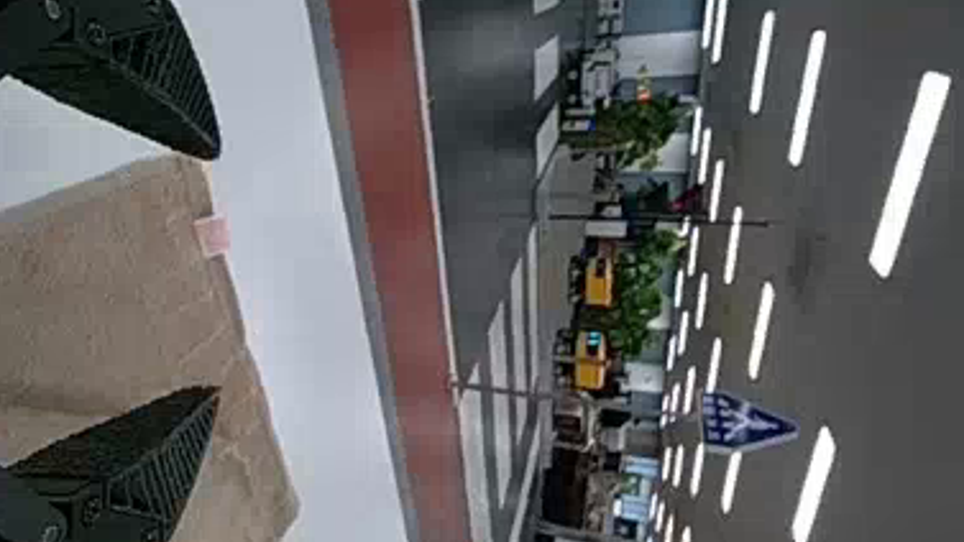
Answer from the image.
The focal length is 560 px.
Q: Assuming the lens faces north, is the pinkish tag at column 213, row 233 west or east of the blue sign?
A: west
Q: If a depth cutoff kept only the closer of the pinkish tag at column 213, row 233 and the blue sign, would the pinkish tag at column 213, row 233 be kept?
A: yes
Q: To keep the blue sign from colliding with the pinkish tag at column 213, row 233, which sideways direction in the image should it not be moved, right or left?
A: left
